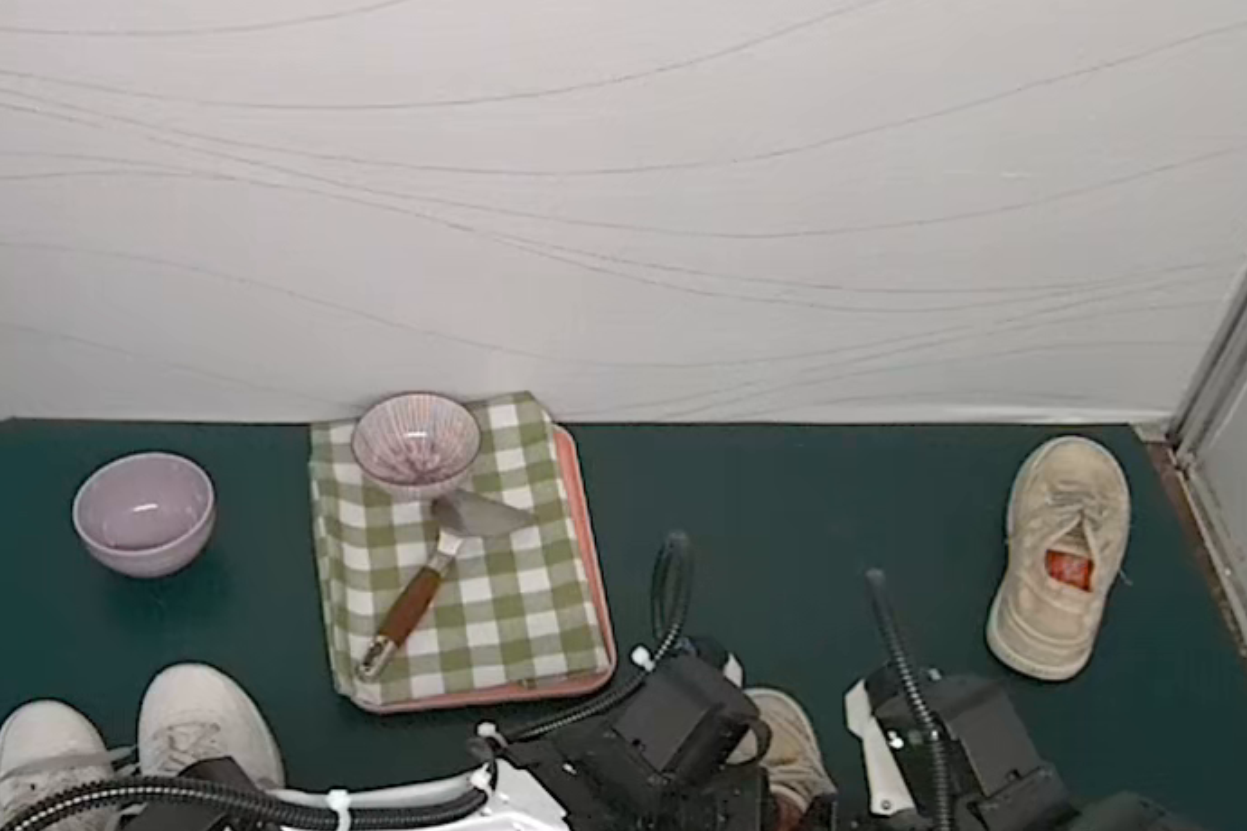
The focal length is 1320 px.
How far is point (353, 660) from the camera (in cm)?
105.3
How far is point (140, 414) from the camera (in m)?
1.23
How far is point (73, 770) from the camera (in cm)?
92.8
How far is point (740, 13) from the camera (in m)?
0.94
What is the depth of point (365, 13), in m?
0.95
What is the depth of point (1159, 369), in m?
1.21
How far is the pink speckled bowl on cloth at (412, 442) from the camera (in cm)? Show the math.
Opposite edges: (346, 442), (479, 442)
Physical span ~ 11.9 cm
Apparent span = 479 - 346 = 133 px
Depth = focal length * physical span / apparent span = 1320 * 11.9 / 133 = 118.1 cm
